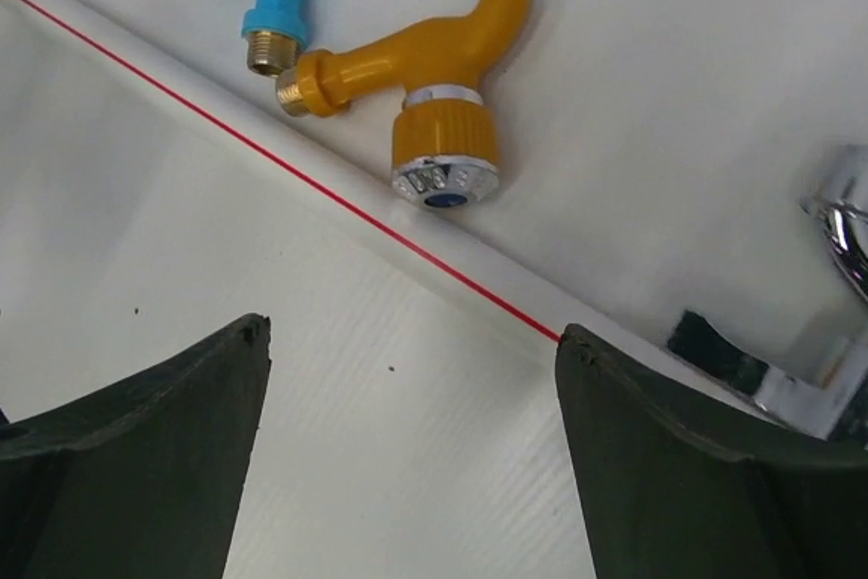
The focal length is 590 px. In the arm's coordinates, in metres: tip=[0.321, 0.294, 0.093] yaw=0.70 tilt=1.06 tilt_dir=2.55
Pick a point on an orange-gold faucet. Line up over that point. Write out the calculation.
Orange-gold faucet: at (440, 59)
Going straight down, the gripper lands at: (504, 334)
Offset right in the image: about -0.013 m
Offset up in the image: about 0.099 m
Image right, in the arm's axes = (cos(yaw), sin(yaw)) = (cos(0.70), sin(0.70)) = (0.765, 0.644)
Image up, in the arm's axes = (-sin(yaw), cos(yaw)) = (-0.644, 0.765)
Move = offset right * image right + offset up * image up = -0.013 * (0.765, 0.644) + 0.099 * (-0.644, 0.765) = (-0.074, 0.067) m
Target = tip + move = (0.321, 0.294) + (-0.074, 0.067) = (0.247, 0.361) m
Distance to move = sqrt((-0.074)^2 + 0.067^2) = 0.100 m
Lined up before moving (within 0.02 m)? 0.100 >= 0.02, so no
